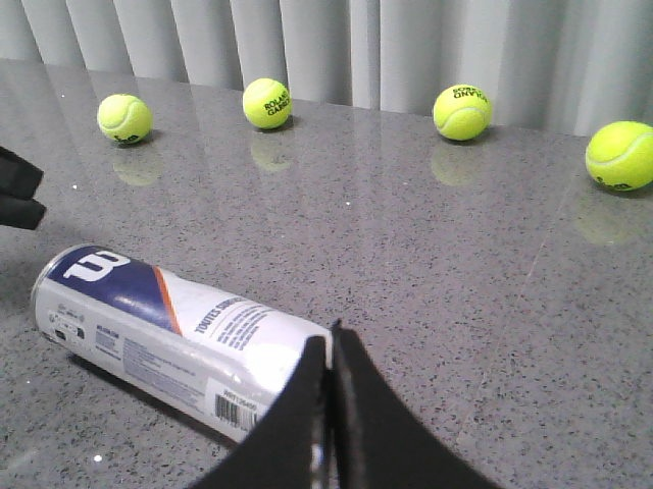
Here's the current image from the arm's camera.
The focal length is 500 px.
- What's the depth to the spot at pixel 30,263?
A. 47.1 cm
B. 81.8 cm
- A
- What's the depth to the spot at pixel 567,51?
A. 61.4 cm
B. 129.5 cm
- A
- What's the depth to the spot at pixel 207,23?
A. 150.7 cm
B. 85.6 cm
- B
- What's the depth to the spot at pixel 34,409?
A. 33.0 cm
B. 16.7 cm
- A
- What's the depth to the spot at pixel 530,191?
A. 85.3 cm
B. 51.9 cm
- B
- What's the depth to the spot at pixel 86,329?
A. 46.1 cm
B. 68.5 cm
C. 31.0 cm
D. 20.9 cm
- C
